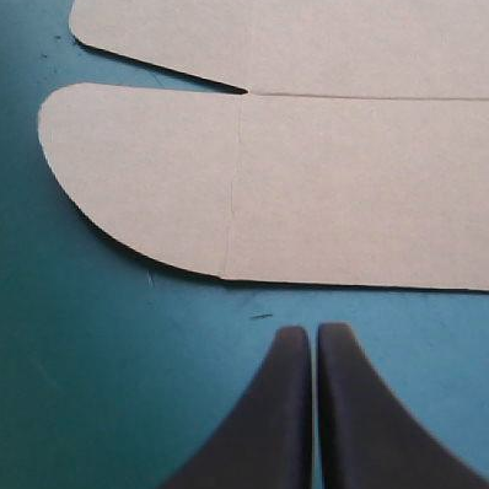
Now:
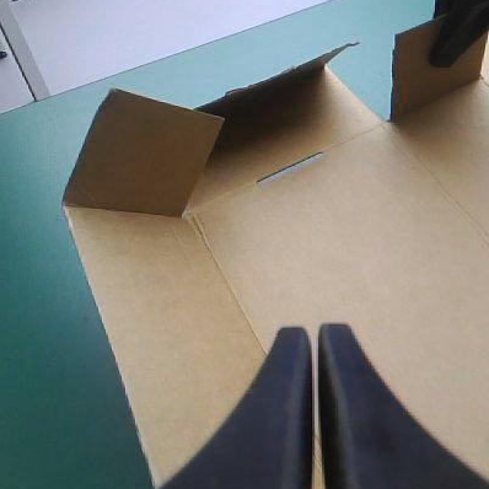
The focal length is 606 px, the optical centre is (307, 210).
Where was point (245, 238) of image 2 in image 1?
out of view
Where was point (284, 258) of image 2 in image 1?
out of view
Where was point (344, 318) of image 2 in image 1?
[290, 12]
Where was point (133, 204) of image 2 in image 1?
out of view
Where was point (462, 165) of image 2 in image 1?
out of view
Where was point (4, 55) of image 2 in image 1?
out of view
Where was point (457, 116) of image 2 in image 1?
out of view
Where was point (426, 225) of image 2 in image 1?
out of view
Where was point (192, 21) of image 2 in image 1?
out of view
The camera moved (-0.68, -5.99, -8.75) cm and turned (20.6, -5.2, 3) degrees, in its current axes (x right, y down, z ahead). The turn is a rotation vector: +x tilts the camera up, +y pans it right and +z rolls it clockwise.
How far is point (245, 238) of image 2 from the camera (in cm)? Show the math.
In image 1: out of view, so can't triangulate
Estimated depth ≈ 48.1 cm
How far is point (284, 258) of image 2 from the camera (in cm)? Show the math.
In image 1: out of view, so can't triangulate
Estimated depth ≈ 46.3 cm
